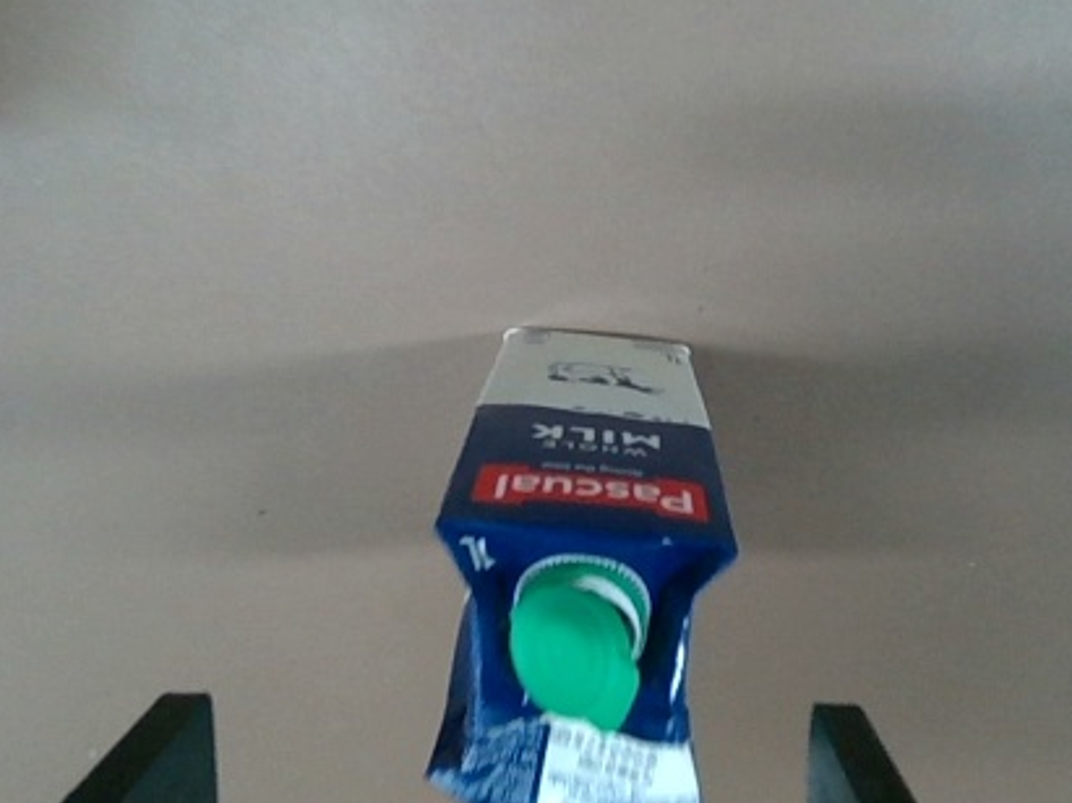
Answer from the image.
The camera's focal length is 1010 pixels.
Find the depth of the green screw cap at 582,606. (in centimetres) Approx. 21.7 centimetres.
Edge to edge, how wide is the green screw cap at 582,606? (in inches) Approx. 1.1 inches.
